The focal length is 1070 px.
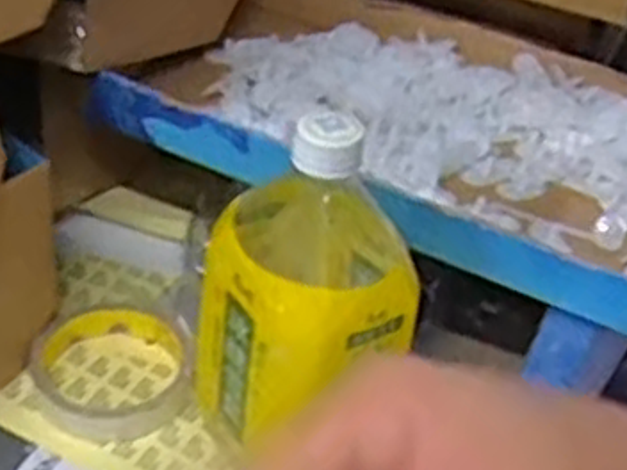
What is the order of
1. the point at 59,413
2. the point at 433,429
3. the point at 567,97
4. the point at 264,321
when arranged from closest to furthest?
the point at 433,429 → the point at 264,321 → the point at 59,413 → the point at 567,97

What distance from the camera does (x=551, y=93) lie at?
0.649 meters

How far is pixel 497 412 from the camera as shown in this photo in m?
0.234

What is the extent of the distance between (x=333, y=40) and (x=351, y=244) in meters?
0.193

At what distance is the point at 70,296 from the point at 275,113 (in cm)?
17.3

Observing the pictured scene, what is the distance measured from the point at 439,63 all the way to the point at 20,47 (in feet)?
0.849

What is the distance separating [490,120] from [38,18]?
280 mm

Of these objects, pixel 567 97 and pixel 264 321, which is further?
pixel 567 97

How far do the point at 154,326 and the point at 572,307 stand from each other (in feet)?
0.781

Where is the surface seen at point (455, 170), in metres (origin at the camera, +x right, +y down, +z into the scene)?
(0.079, -0.036, 0.599)

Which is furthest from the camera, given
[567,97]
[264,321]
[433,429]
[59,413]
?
[567,97]

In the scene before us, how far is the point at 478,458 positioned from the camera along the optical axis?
226mm

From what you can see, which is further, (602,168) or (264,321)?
(602,168)

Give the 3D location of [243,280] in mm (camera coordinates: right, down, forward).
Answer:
(-31, 20, 476)

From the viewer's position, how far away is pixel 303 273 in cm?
54.8

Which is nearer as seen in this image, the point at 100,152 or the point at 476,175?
the point at 476,175

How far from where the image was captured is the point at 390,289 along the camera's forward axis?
0.473 metres

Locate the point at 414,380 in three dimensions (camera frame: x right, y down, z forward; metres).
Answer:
(0.022, 0.032, 0.236)

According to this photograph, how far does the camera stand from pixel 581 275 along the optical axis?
511 mm

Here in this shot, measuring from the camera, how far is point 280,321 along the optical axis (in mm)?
462

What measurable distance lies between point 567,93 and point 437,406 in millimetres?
456

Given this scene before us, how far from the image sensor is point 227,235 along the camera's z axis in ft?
1.574

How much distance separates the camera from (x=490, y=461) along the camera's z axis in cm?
22.5
